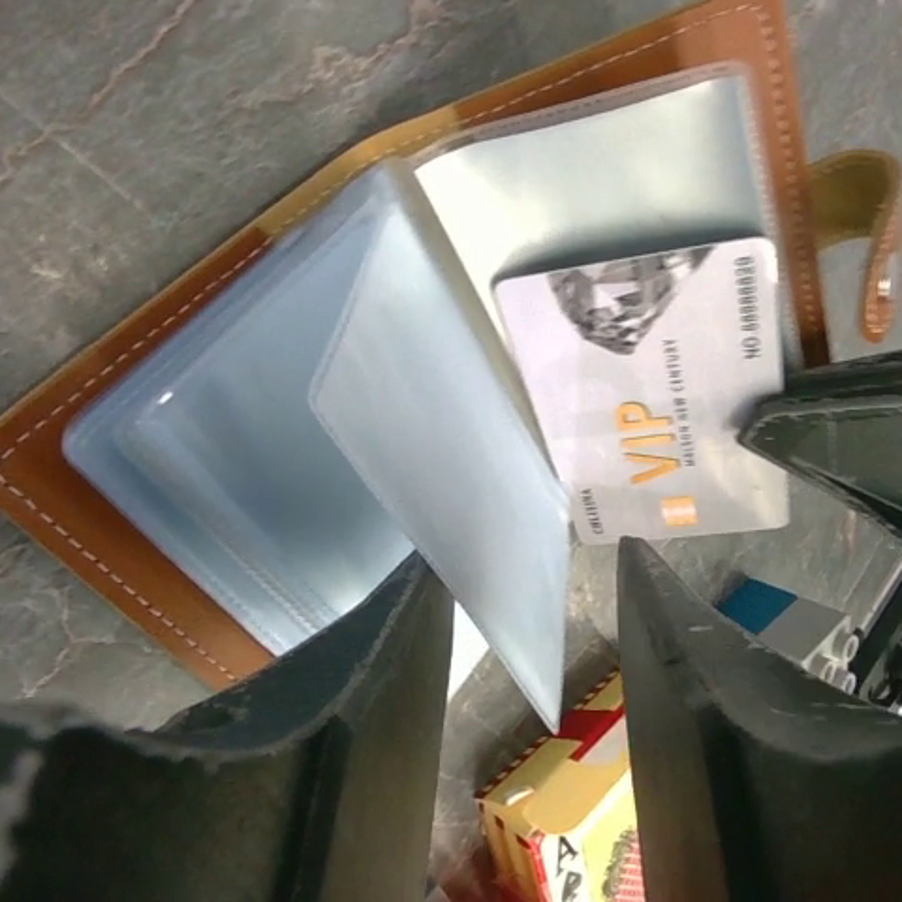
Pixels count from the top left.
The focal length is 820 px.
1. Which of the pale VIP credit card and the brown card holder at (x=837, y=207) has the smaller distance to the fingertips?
The pale VIP credit card
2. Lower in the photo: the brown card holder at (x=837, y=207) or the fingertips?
The fingertips
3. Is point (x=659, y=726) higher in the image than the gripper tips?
No
